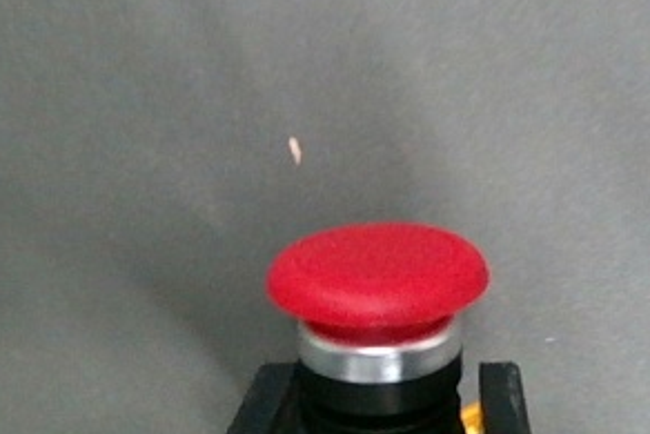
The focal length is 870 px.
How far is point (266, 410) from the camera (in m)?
0.142
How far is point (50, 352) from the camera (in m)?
0.178
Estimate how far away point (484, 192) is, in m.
0.180
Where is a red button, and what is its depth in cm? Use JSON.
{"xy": [372, 283], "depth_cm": 14.4}
